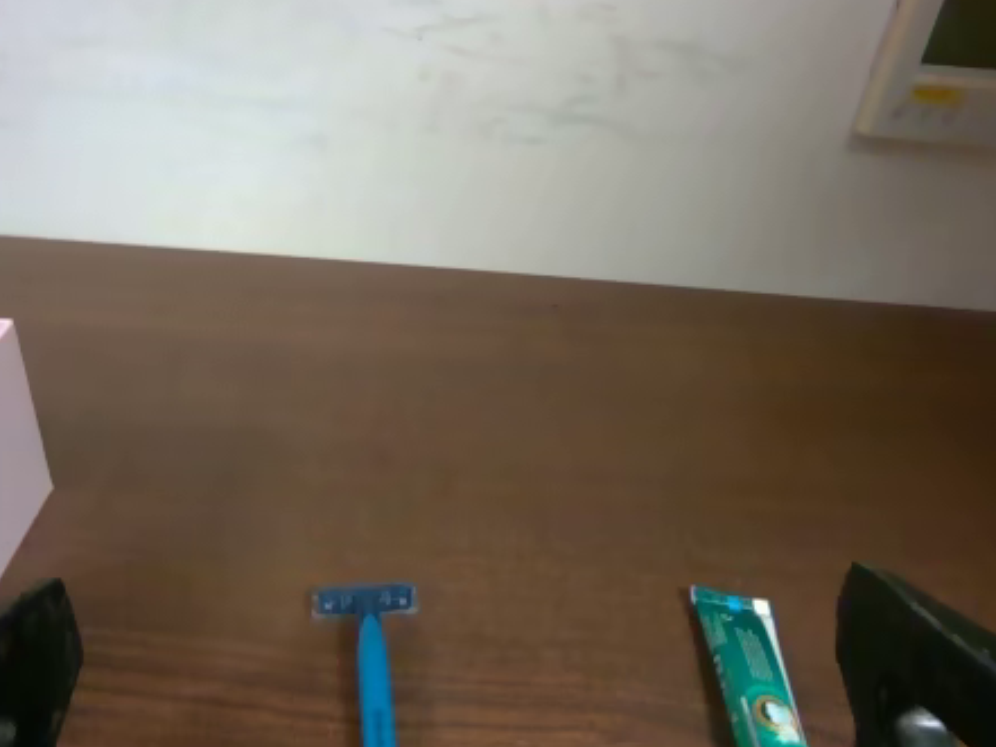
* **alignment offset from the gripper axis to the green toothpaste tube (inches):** right 5.0, down 6.2
